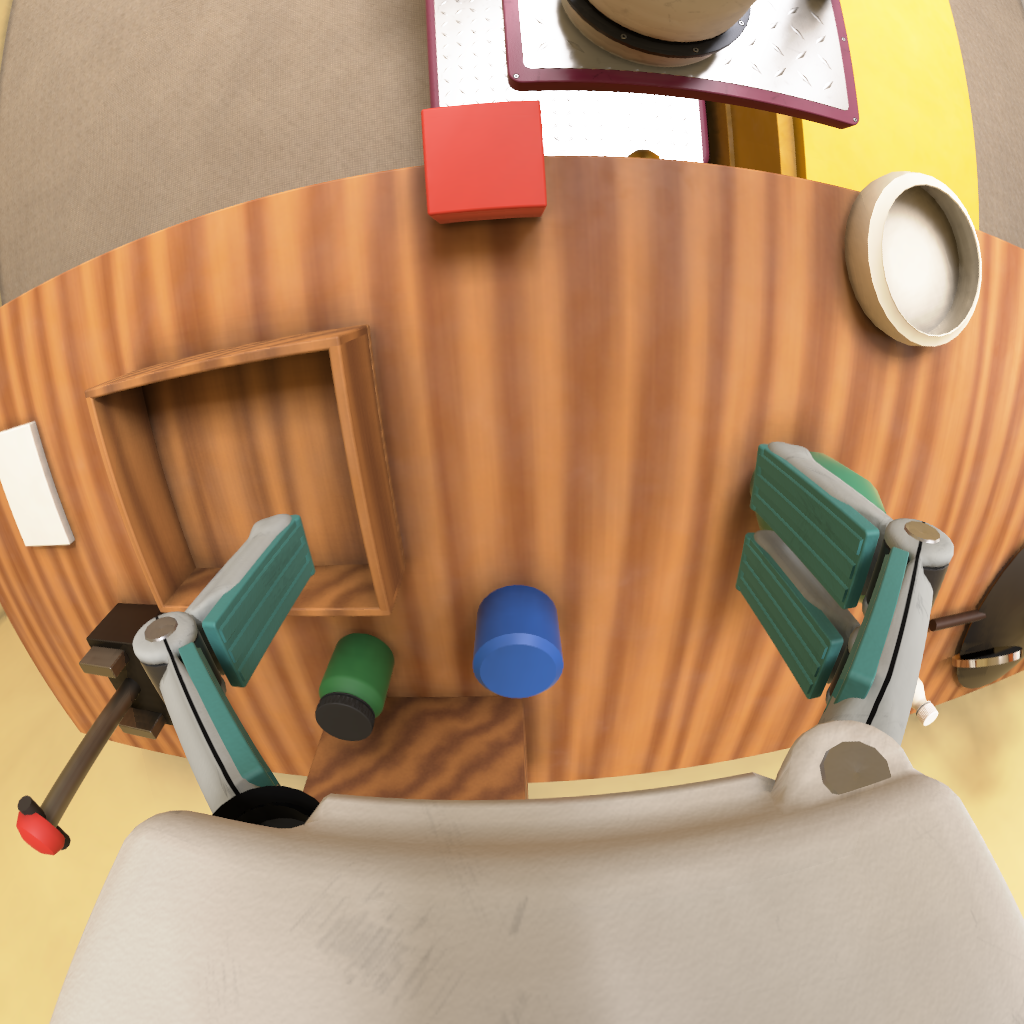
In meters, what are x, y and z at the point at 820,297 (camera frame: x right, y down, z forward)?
(0.239, -0.166, 0.317)

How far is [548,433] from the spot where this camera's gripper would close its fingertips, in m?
0.25

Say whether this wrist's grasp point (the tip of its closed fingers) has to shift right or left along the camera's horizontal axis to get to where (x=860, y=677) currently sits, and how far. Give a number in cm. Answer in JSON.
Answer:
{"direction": "right", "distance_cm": 3.7}

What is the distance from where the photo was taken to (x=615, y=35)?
0.875ft

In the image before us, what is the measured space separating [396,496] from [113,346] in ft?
0.96

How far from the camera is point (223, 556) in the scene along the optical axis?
41.0 cm

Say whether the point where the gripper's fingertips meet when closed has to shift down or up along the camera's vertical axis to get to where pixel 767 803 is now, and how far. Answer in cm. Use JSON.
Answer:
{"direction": "down", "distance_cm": 2.1}

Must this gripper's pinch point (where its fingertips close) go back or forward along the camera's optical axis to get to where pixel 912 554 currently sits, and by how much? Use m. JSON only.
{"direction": "back", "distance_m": 0.062}

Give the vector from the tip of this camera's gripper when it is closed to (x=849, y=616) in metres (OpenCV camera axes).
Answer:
(0.071, 0.018, -0.037)

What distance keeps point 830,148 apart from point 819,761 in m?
0.91

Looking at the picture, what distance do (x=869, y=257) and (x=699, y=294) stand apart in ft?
0.46

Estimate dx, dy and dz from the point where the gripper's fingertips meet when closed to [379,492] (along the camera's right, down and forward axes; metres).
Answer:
(-0.098, -0.019, 0.219)

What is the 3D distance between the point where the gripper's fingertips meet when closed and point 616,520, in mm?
283

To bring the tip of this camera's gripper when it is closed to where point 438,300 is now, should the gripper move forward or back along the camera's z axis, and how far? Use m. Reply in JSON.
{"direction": "forward", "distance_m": 0.195}

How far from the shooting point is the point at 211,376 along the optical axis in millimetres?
338

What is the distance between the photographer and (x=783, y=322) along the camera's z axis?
0.33 metres

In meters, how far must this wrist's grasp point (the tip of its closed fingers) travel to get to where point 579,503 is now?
0.27

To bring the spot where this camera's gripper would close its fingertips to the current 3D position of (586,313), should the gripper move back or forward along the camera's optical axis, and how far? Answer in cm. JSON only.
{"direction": "forward", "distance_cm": 20.0}

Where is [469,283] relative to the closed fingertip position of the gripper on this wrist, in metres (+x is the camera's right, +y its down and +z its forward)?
(-0.033, -0.161, 0.190)

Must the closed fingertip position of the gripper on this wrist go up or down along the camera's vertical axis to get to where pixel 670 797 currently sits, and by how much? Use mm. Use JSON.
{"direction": "down", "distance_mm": 21}
